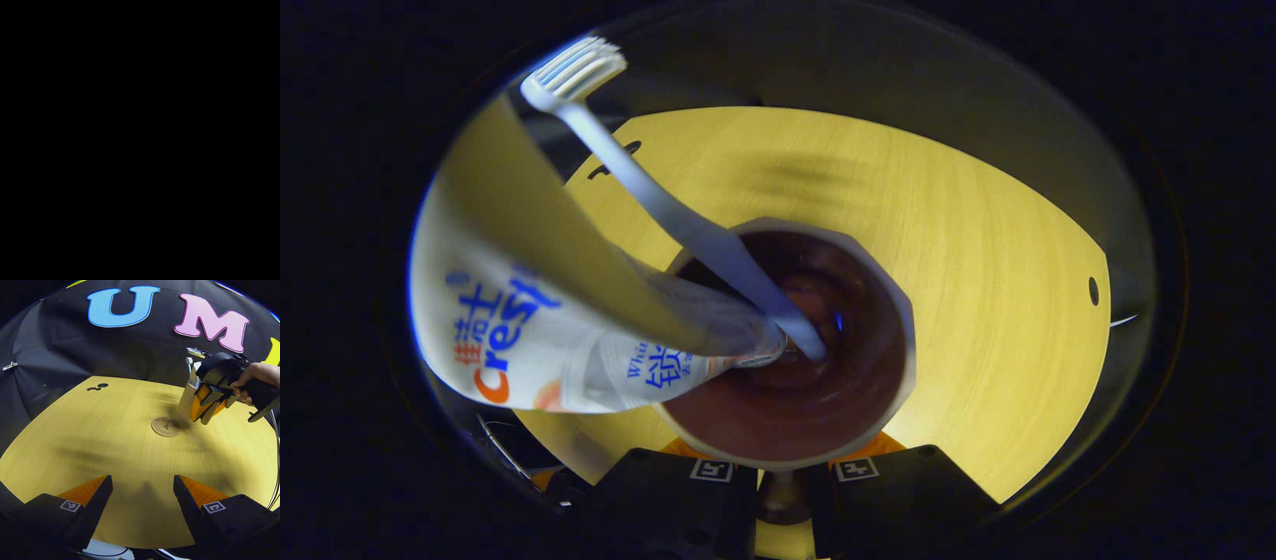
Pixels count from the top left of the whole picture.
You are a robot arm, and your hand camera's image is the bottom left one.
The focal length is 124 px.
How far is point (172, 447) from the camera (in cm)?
30.6
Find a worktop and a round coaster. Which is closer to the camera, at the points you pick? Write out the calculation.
Worktop: at (98, 435), depth: about 30.3 cm
Round coaster: at (166, 426), depth: about 36.4 cm
Comparison: 30.3 < 36.4
Closer: worktop
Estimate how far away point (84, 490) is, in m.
0.097
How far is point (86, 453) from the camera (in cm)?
25.4
